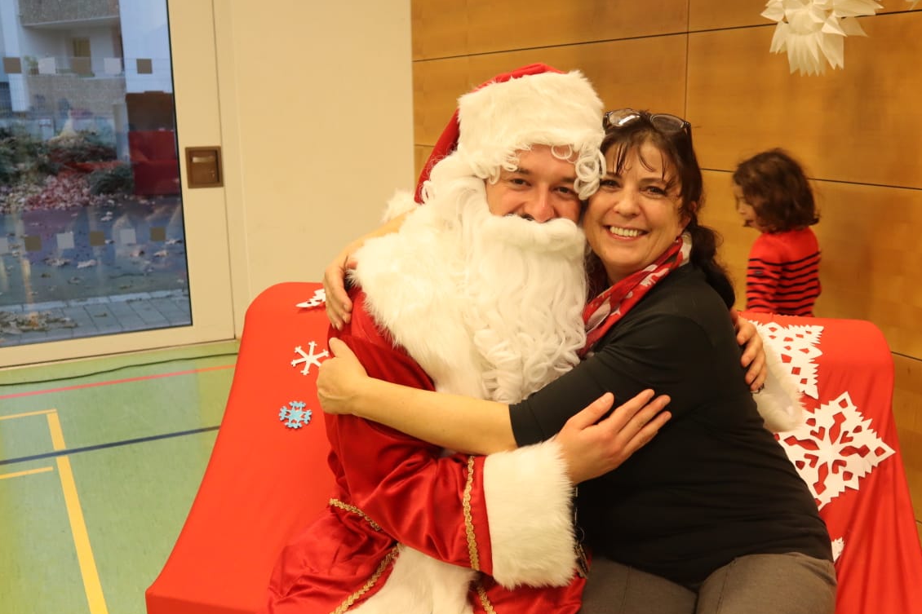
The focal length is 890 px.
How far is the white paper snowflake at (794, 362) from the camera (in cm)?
215.2
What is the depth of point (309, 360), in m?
2.277
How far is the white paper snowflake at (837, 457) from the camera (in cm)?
206.4
